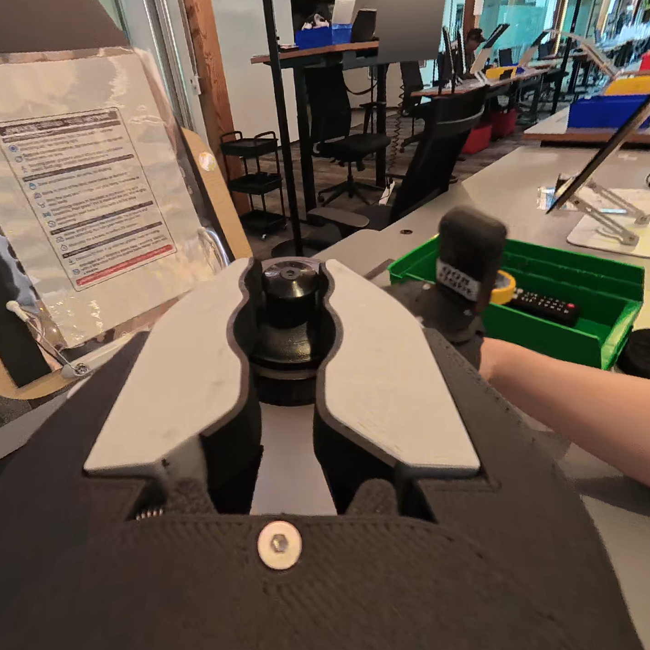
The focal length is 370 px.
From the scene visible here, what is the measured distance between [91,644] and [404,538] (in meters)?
0.039

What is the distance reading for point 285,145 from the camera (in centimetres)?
198.4

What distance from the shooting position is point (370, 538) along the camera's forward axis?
0.054 metres

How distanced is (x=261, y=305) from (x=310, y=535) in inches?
3.26

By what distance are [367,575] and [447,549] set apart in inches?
0.46

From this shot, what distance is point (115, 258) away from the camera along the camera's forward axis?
0.399 metres

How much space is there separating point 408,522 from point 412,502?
1.1cm

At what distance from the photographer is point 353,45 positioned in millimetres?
2047

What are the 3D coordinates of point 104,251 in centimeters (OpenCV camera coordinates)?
(-25.4, -8.7, 39.1)

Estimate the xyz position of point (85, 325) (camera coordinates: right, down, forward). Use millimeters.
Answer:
(-266, -2, 381)

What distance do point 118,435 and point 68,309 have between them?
0.389 m

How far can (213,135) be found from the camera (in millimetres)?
2792

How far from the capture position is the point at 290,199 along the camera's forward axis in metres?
2.181

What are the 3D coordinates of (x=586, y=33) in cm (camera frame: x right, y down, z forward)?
(345.6, -394.6, 490.8)

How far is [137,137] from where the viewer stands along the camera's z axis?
0.398 m

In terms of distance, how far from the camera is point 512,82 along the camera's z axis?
4353 millimetres

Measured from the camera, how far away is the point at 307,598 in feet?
0.159

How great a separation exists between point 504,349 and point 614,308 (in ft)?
1.083
